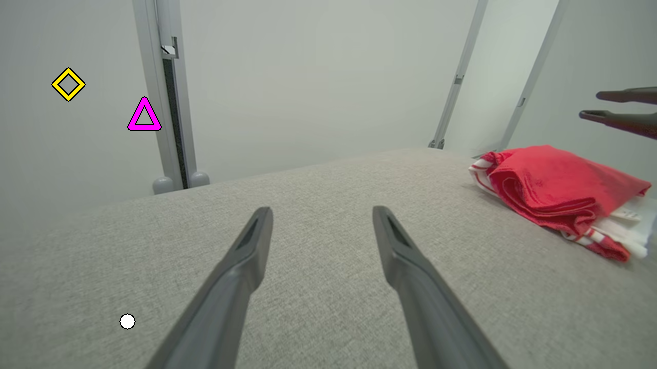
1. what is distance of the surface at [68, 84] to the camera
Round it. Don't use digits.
Thirty-seven centimetres
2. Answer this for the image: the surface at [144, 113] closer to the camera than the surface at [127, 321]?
No
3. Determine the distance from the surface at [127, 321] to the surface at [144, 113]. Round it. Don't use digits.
Forty-five centimetres
